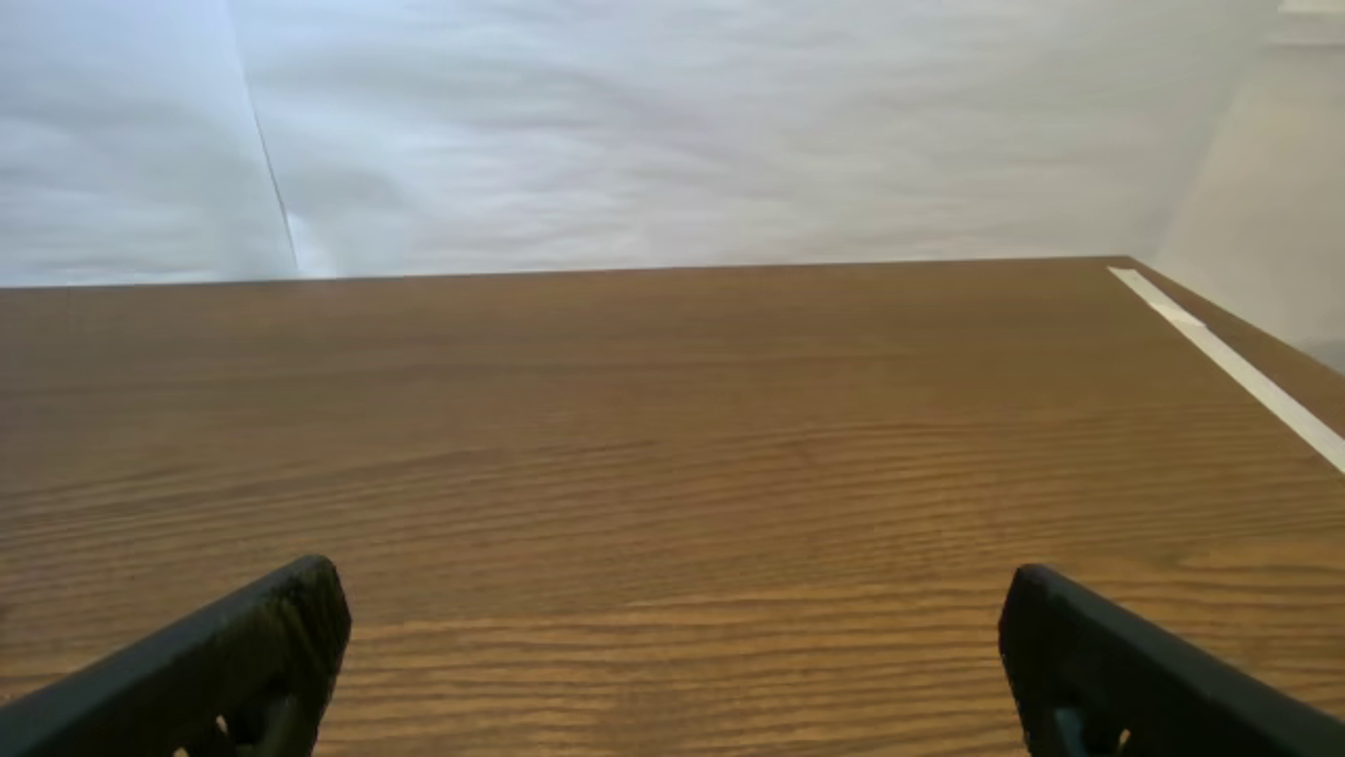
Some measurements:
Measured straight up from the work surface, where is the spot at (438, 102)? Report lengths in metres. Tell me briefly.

The spot at (438, 102) is 0.150 metres above the work surface.

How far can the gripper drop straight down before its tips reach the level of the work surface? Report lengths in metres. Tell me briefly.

The tool tip's height over the work surface is 0.177 metres.

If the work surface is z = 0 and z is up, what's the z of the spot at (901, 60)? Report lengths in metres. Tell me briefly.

Relative to the work surface, the height of the spot at (901, 60) is 0.184 metres.

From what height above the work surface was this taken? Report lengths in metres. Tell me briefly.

The camera is 0.257 metres above the work surface.

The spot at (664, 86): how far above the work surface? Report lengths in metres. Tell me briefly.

Measured up from the work surface, the spot at (664, 86) is at 0.162 metres.

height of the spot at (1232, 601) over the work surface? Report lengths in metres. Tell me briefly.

Measured up from the work surface, the spot at (1232, 601) is at 0.000 metres.

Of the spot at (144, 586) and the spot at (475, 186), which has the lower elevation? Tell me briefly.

The one that's lower is the spot at (144, 586).

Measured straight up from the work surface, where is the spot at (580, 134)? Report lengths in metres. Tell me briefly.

The spot at (580, 134) is 0.125 metres above the work surface.

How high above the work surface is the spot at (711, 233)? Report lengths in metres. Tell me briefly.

The spot at (711, 233) is 0.035 metres above the work surface.

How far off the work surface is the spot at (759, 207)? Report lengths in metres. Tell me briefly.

The spot at (759, 207) is 0.059 metres above the work surface.

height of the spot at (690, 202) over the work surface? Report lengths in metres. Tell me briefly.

Relative to the work surface, the height of the spot at (690, 202) is 0.065 metres.

